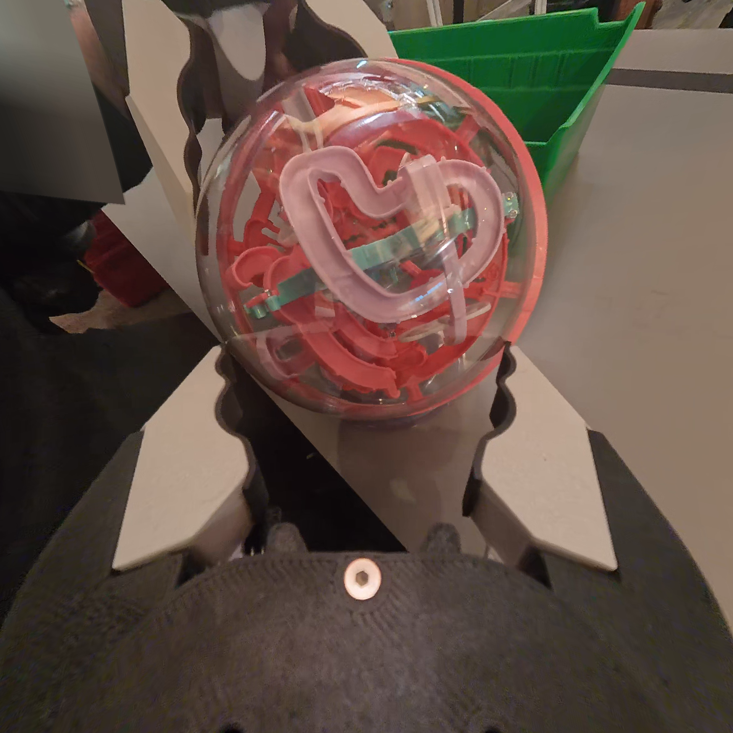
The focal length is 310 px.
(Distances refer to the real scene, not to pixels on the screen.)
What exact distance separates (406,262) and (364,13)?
6.15 inches

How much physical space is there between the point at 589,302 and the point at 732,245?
0.117m

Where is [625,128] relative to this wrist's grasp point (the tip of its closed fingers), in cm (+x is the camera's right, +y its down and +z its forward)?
(28.7, -24.9, 18.8)

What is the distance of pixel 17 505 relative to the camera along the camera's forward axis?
17.5cm

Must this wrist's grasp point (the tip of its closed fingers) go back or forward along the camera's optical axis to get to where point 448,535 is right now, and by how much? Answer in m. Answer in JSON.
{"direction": "back", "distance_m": 0.094}

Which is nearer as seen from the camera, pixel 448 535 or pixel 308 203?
pixel 448 535

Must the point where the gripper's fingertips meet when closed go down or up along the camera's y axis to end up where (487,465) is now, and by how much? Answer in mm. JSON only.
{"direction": "down", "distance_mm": 39}

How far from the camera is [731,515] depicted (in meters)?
0.151

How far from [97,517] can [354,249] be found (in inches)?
3.49

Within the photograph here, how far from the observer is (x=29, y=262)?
29.9 cm

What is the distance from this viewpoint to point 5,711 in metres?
0.040

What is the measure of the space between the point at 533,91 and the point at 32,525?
546 millimetres

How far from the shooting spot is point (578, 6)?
53.34 inches

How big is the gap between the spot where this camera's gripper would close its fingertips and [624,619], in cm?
12.4

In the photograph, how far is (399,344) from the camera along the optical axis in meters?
0.108

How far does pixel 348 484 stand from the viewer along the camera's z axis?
19.7cm

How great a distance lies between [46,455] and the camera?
19.8cm

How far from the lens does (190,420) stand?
0.278 ft

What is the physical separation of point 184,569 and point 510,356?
0.113m

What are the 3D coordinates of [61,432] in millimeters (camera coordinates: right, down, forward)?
(-212, 46, 213)

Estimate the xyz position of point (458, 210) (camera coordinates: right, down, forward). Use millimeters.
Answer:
(29, -49, 97)

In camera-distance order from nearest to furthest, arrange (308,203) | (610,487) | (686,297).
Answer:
(610,487) < (308,203) < (686,297)

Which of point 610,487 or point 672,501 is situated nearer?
point 610,487

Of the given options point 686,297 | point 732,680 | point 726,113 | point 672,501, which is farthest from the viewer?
point 726,113

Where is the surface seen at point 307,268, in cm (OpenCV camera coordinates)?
(-1.9, -3.2, 10.0)

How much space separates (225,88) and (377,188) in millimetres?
151

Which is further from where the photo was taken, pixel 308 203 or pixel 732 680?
pixel 308 203
